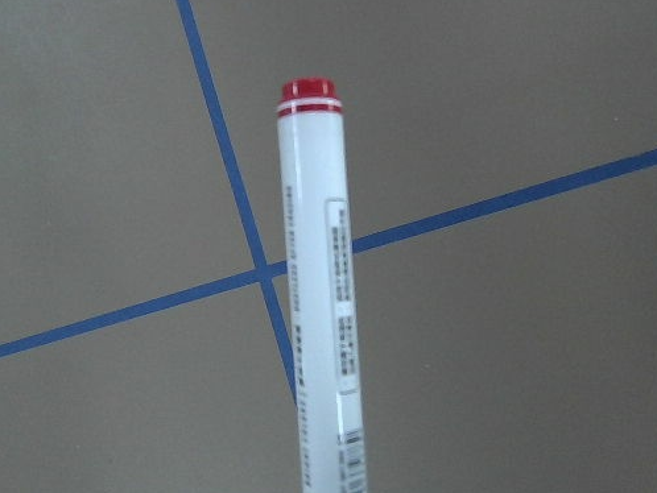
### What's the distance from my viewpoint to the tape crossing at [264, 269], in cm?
The camera is 46.8 centimeters from the tape crossing at [264, 269].

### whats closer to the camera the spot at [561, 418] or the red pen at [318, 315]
The closer one is the red pen at [318, 315].

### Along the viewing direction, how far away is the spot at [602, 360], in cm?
Roughly 42.9 centimeters.

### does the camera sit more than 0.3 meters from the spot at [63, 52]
yes

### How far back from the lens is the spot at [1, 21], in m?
Maybe 0.496 meters.

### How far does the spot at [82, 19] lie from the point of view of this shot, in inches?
19.0 inches from the camera.

